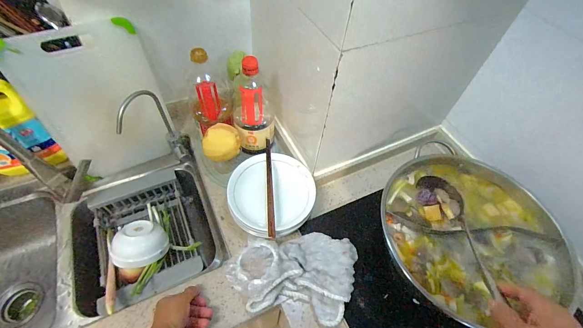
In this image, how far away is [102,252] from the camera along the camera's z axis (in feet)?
2.152

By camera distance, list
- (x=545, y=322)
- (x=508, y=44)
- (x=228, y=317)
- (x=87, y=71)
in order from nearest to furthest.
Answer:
(x=545, y=322), (x=228, y=317), (x=508, y=44), (x=87, y=71)

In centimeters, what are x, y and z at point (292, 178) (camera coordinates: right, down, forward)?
(0.2, 3.5, 66.6)

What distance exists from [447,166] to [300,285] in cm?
38.6

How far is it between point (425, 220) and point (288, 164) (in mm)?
318

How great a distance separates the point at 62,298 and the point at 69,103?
0.435 metres

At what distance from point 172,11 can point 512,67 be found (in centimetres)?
76.0

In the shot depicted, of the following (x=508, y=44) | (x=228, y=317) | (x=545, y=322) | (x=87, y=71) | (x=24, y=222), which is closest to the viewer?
(x=545, y=322)

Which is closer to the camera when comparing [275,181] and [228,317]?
[228,317]

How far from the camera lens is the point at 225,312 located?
21.11 inches

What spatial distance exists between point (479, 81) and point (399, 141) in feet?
0.742

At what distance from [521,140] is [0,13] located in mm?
1126

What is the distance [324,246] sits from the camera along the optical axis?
56.6cm

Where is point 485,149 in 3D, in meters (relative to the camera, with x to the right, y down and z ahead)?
(0.483, -0.036, 0.696)

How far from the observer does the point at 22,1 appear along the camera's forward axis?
1.947 ft

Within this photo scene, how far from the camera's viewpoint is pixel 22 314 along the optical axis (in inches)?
29.59

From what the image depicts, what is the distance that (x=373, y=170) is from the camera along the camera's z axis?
2.459 ft

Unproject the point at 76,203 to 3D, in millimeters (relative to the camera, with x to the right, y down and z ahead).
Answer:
(-512, 94, 666)

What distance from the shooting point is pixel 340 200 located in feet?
2.264

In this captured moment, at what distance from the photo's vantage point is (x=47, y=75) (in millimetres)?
617

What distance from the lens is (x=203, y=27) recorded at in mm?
703

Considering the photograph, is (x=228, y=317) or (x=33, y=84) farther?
(x=33, y=84)

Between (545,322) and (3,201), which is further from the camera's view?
(3,201)
